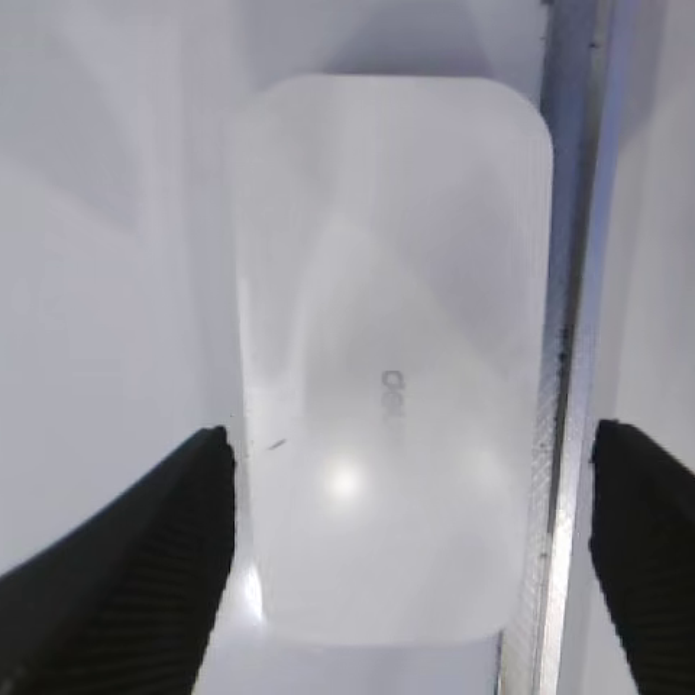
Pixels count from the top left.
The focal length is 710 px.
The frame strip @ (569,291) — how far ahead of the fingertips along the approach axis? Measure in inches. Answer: 2.9
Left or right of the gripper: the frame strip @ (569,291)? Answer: right
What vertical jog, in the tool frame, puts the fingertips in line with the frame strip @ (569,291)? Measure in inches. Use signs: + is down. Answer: -0.1
